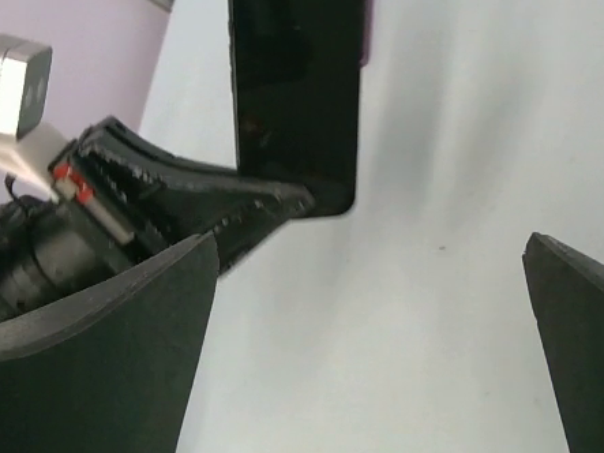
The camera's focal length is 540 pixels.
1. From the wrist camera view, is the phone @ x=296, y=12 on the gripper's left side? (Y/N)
Y
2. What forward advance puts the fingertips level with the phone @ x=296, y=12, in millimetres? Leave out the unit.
165
